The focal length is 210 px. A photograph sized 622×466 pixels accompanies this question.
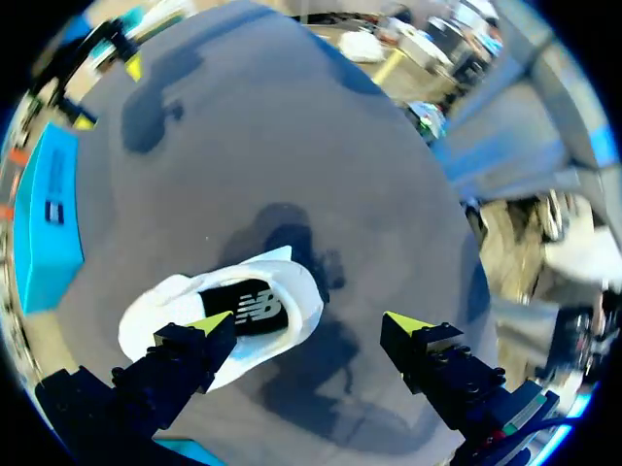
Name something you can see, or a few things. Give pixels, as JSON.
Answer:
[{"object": "white shoe", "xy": [248, 302]}]

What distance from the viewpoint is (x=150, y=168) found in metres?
0.235

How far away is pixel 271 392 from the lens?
0.226 m

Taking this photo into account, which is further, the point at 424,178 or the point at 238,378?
the point at 424,178

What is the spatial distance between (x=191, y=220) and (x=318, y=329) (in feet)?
0.704

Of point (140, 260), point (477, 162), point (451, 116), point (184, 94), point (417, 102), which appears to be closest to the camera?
point (140, 260)

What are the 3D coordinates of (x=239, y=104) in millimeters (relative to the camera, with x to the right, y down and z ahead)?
(-108, -206, 256)

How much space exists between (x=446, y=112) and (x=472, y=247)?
929 mm

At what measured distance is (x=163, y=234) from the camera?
23.1cm

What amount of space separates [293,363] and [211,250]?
0.181 m

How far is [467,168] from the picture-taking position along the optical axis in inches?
17.73

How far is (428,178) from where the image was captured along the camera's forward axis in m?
0.273

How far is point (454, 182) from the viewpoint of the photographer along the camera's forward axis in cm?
53.6

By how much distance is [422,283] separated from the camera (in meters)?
0.258

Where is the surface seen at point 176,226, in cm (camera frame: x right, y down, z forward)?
(-17.8, -1.5, 23.4)

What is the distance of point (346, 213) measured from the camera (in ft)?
0.840

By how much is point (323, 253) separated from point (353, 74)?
1.060 feet

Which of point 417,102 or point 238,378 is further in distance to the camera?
point 417,102
